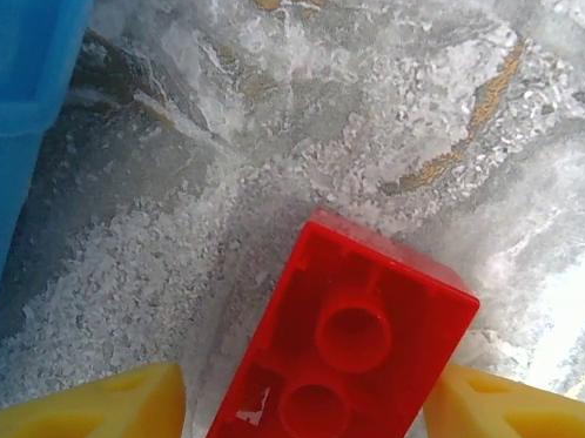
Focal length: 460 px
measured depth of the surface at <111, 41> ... 9.8 cm
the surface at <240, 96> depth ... 9.7 cm
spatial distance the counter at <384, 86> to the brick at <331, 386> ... 5.9 cm
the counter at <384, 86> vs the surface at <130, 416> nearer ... The surface at <130, 416>
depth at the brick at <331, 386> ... 8.1 cm
